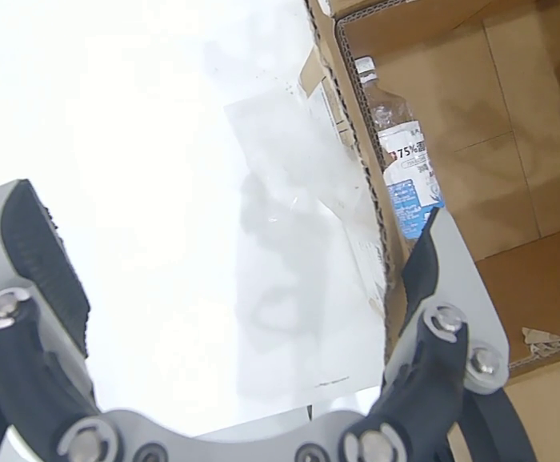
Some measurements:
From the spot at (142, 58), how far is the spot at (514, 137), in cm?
37.3 cm
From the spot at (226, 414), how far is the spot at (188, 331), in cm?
10.0 cm
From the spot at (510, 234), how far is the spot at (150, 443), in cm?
41.9 cm
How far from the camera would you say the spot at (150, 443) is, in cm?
6.0 cm
